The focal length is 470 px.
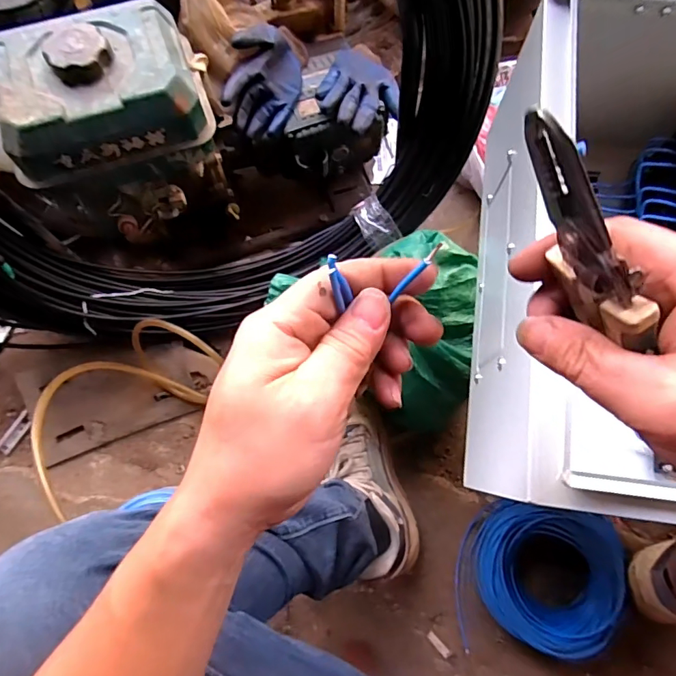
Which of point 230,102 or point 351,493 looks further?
point 230,102

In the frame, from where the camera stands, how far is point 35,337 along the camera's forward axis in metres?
0.741

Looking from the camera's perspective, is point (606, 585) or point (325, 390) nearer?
point (325, 390)

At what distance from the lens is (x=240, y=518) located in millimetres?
188

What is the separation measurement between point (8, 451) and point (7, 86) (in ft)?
1.673

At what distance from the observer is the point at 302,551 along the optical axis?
17.64 inches

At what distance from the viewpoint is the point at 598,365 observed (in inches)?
7.08

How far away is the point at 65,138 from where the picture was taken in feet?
1.774

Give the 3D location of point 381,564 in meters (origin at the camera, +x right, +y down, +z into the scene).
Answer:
(0.051, 0.265, 0.551)

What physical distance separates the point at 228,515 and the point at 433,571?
0.606 m

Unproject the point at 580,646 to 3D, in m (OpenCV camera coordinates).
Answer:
(0.305, 0.387, 0.592)

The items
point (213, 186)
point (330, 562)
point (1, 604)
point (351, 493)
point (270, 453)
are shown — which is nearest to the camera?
point (270, 453)

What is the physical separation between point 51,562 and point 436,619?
0.568m

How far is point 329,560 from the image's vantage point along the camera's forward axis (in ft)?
1.581

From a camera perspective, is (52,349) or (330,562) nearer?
(330,562)

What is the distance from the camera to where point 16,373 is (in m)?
0.739

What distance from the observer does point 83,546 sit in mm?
301

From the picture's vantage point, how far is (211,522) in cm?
18.7

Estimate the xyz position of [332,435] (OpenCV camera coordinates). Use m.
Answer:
(-0.002, 0.039, 0.188)

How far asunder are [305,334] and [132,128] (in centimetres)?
49.0

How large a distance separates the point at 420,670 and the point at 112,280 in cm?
69.5

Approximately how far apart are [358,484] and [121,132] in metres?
0.507

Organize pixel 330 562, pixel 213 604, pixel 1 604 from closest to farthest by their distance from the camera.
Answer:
pixel 213 604 < pixel 1 604 < pixel 330 562
